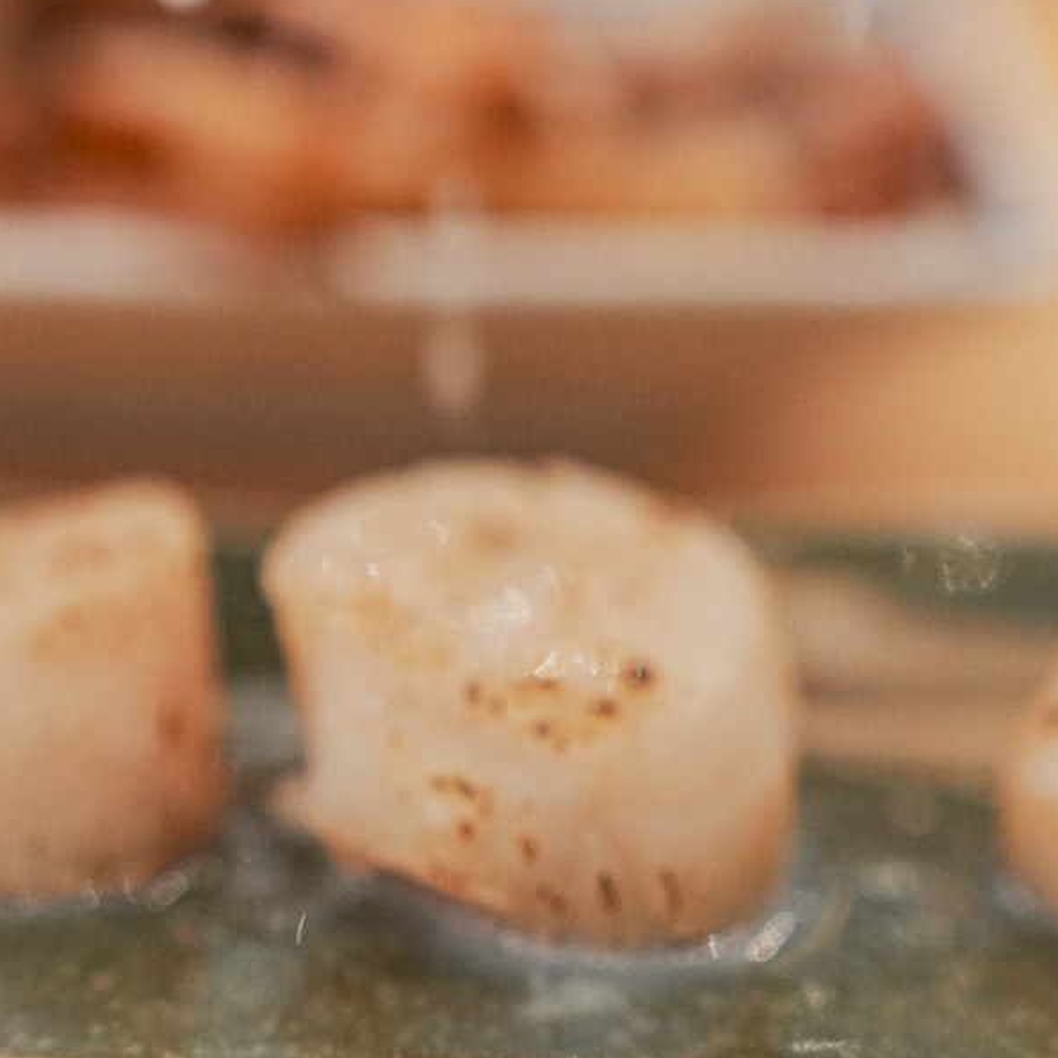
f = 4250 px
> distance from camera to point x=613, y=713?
335 mm
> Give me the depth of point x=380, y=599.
349 mm
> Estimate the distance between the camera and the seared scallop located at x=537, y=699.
337 mm
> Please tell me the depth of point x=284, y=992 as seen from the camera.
324 mm
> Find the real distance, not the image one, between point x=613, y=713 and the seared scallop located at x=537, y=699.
6 mm
